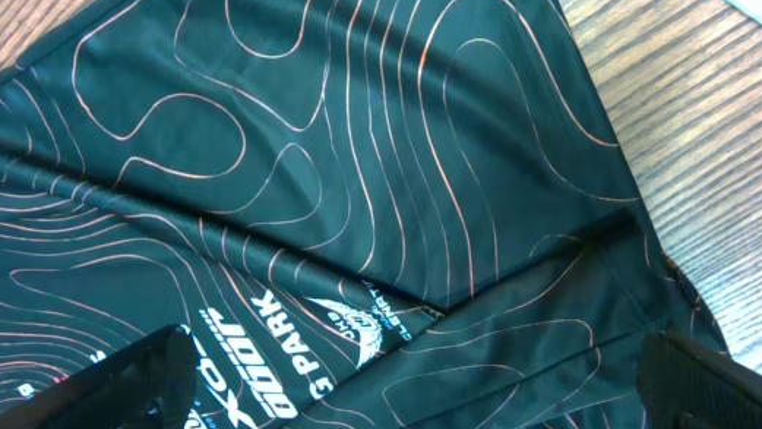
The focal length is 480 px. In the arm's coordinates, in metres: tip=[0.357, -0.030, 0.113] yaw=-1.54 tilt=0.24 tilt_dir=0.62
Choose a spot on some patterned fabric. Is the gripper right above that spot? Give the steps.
Patterned fabric: at (290, 160)
Going straight down, the gripper lands at: (455, 194)
Gap right in the image ≈ -0.078 m
Gap up in the image ≈ 0.013 m
Image right, in the arm's axes = (cos(yaw), sin(yaw)) = (cos(-1.54), sin(-1.54)) = (0.031, -1.000)
Image up, in the arm's axes = (-sin(yaw), cos(yaw)) = (1.000, 0.031)
Move = gap right × image right + gap up × image up = -0.078 × (0.031, -1.000) + 0.013 × (1.000, 0.031) = (0.011, 0.078) m
Goal = tip + move = (0.357, -0.030) + (0.011, 0.078) = (0.368, 0.048) m
Distance to move = √(0.011² + 0.078²) = 0.079 m
Lined up (within 0.02 m)? 0.079 ≥ 0.02, so no
